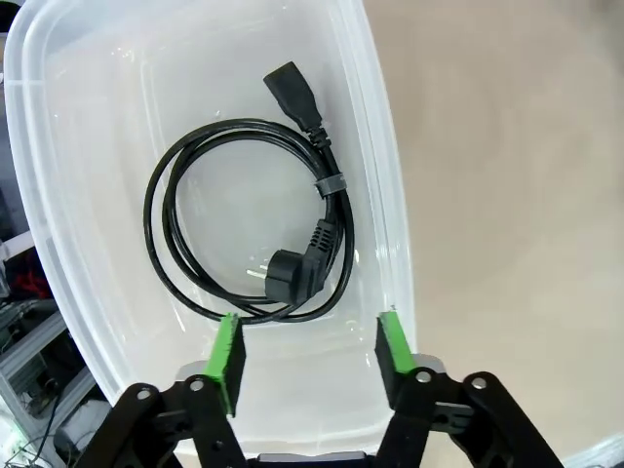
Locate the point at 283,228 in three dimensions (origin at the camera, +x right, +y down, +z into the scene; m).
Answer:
(-0.021, -0.009, 0.268)

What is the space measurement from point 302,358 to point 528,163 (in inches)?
10.17

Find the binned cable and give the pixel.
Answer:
[249,219]

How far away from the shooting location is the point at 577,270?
25.9 centimetres

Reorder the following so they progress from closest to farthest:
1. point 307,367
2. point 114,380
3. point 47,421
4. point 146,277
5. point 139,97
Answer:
point 114,380 → point 139,97 → point 146,277 → point 307,367 → point 47,421

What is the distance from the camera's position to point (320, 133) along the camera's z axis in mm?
223

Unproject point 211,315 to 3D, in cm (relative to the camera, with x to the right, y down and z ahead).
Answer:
(-8.0, 6.0, 27.1)

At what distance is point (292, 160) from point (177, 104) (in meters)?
0.10

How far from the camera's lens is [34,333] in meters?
0.99

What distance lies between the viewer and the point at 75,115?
0.675 feet

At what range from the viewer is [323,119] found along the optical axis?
0.785 feet

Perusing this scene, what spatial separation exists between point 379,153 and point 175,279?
0.711 ft

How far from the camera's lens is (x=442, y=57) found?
0.731 feet

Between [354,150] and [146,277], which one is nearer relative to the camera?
[354,150]

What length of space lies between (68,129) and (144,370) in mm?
194

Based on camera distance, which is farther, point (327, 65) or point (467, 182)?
point (467, 182)

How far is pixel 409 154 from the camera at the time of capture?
249 millimetres

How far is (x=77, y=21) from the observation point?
168 mm
